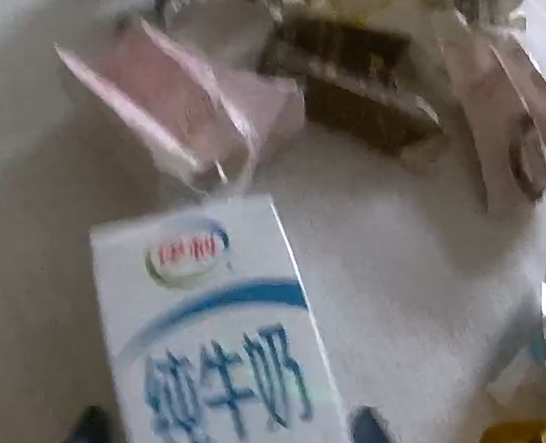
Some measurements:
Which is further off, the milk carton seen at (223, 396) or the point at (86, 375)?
The point at (86, 375)

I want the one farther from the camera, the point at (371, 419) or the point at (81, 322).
The point at (81, 322)

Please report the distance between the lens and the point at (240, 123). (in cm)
13.3 centimeters

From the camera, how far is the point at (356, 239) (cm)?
15.5 centimeters

